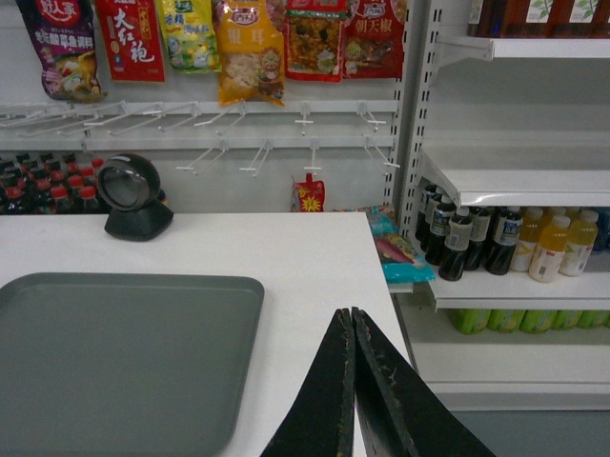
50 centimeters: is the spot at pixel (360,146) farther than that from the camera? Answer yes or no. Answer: Yes
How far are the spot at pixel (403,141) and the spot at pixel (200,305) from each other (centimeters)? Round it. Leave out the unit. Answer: 82
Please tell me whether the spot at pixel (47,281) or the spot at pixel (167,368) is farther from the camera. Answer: spot at pixel (47,281)
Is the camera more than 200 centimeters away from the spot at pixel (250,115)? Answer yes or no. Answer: No
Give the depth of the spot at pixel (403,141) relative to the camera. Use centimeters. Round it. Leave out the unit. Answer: 110
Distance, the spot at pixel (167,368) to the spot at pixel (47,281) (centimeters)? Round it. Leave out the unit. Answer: 25
